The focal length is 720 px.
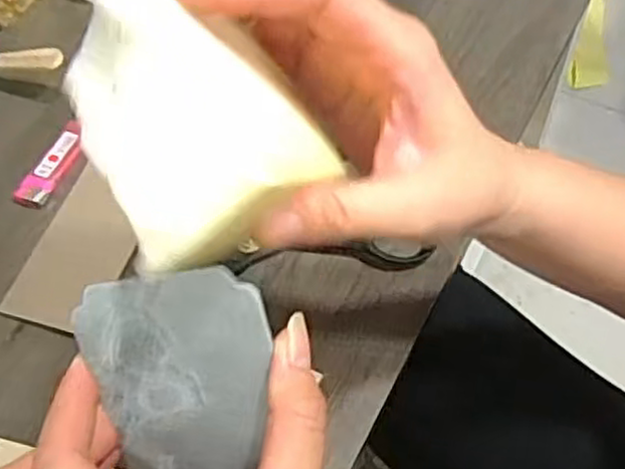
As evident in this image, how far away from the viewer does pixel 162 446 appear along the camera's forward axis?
0.823ft

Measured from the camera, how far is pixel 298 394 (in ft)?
0.73

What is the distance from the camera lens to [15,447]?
0.43m

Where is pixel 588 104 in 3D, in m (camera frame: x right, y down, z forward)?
(0.554, -0.253, 1.473)

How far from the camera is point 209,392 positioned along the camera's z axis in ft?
0.78

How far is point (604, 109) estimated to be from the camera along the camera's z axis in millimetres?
1472

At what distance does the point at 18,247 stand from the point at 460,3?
39.9 cm

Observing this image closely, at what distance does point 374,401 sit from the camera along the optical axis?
43.3 centimetres

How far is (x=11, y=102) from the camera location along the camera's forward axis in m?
0.59

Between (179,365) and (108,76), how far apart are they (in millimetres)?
93

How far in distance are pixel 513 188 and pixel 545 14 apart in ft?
1.21

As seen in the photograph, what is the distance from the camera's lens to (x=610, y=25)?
1560 mm

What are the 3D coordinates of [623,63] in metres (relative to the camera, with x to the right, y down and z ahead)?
(0.643, -0.346, 1.525)

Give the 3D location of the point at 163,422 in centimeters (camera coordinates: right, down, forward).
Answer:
(-5.2, 6.6, 24.7)

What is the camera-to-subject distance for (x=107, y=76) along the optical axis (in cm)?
20.5
